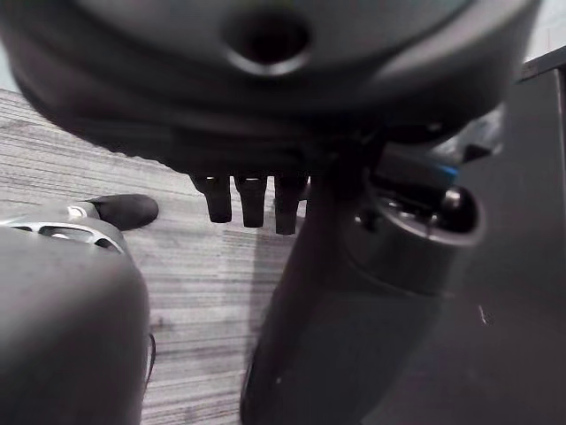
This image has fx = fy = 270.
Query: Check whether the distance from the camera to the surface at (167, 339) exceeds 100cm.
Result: No
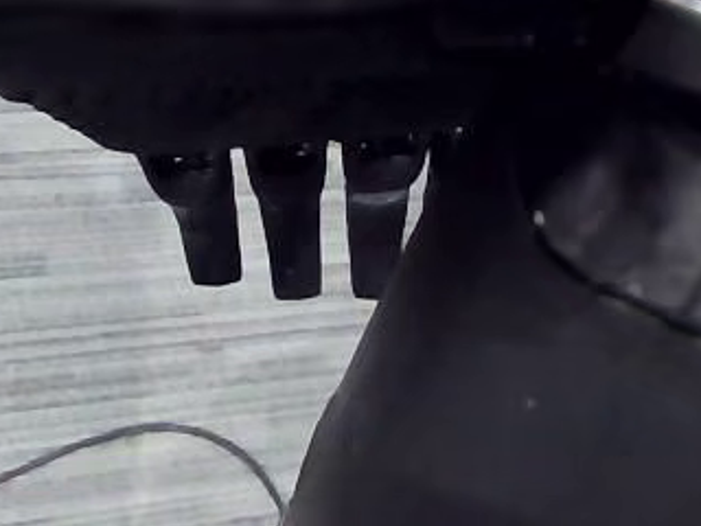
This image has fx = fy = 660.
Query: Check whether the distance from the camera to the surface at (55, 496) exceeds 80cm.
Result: No
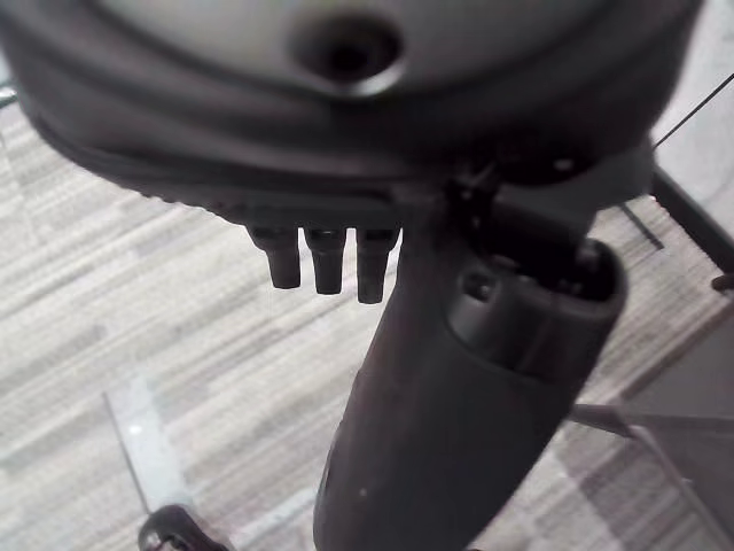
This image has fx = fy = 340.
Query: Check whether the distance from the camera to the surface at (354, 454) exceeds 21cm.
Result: No
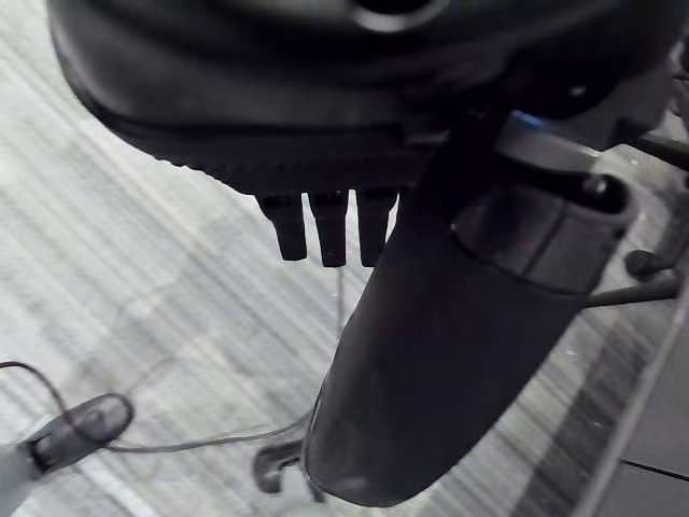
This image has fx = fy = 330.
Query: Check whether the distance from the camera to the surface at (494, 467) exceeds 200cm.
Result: No
